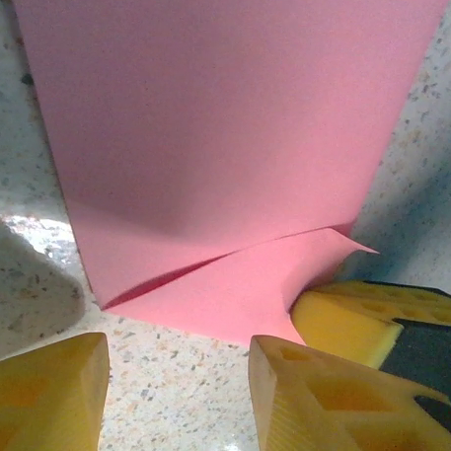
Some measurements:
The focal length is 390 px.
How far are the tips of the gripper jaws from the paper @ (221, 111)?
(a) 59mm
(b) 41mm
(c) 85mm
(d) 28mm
a
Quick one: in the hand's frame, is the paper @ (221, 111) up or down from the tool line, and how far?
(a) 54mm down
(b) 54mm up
b
